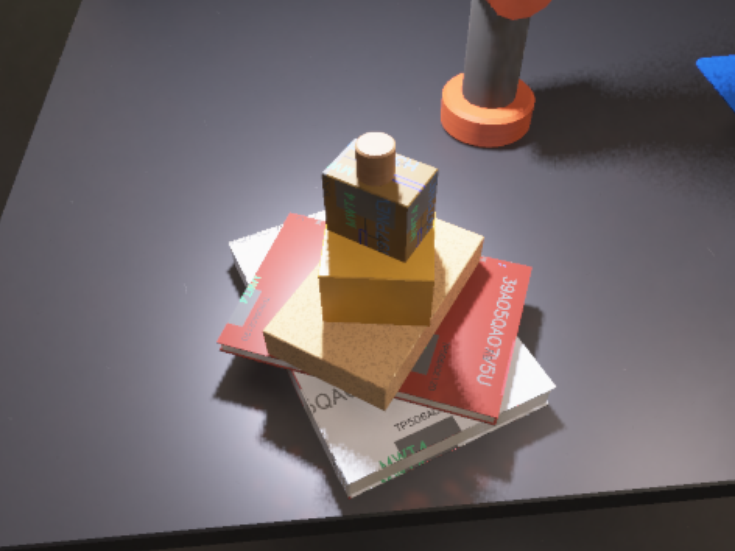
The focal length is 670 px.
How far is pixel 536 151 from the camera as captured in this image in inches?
26.63

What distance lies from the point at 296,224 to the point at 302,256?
0.118ft

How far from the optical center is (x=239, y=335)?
48.8cm

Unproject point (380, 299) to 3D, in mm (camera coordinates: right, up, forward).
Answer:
(9, -16, 436)

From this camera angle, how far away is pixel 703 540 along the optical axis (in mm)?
1313

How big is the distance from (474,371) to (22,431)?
0.325 metres

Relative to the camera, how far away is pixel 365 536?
133.2cm

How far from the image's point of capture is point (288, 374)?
0.503 meters

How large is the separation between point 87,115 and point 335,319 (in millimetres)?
433

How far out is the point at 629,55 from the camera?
31.09 inches

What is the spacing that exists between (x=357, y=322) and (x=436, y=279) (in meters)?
0.069

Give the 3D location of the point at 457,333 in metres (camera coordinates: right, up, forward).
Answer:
(0.065, -0.043, 0.486)

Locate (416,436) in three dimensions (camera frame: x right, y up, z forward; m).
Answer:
(0.033, -0.108, 0.445)

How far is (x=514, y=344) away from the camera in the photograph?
19.40 inches

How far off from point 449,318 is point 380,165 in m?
0.152

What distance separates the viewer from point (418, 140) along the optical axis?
0.690m

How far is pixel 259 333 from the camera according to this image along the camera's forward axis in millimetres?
489
